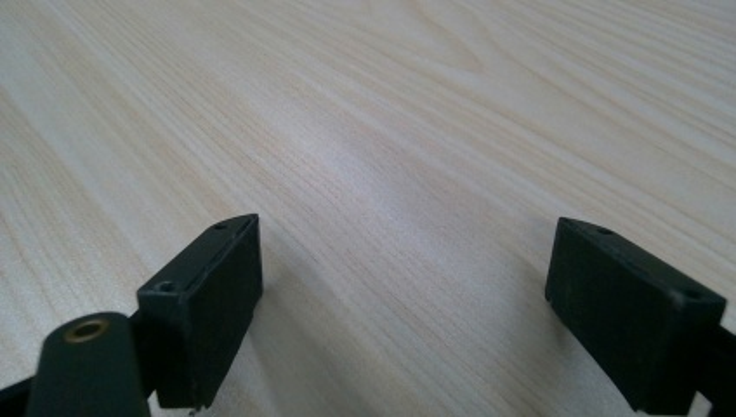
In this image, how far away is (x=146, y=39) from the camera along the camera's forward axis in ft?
0.509

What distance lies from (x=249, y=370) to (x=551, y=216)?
0.315 feet

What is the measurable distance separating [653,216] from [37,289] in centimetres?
18.1

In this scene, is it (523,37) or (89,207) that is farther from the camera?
(523,37)

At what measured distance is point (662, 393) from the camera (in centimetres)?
6.2

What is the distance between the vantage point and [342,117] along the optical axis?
134mm

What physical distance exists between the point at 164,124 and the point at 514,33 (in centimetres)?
14.1

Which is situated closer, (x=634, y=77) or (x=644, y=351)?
(x=644, y=351)

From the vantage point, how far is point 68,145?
12.9 cm

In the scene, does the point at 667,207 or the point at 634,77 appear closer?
the point at 667,207

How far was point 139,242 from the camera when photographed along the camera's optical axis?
0.111 m

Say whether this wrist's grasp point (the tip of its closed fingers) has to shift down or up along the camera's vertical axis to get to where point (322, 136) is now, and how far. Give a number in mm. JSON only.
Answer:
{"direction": "up", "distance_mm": 31}

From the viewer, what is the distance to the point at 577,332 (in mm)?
83

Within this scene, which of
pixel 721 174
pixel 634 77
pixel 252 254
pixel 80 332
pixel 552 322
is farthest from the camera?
pixel 634 77

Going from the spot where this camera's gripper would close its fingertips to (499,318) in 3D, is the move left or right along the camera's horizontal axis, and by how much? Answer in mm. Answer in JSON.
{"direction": "right", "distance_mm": 26}

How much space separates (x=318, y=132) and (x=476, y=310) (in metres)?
0.076

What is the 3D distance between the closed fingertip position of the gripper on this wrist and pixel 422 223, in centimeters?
0.8

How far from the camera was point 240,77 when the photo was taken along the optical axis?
0.472 ft

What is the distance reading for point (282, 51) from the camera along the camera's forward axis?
0.495 ft

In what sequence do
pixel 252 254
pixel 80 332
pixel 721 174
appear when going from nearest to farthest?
pixel 80 332 < pixel 252 254 < pixel 721 174

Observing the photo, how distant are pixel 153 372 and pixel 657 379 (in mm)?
79

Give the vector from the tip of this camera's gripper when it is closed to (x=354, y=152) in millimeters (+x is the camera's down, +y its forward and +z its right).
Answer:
(-25, 14, -13)

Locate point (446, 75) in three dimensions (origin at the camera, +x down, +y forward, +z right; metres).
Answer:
(-0.051, 0.144, 0.030)

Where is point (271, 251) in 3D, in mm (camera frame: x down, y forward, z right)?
(12, 110, -28)

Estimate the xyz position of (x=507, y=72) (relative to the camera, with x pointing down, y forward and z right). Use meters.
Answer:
(-0.052, 0.145, 0.054)

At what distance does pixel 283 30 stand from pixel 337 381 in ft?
0.447

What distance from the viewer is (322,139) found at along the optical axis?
0.424ft
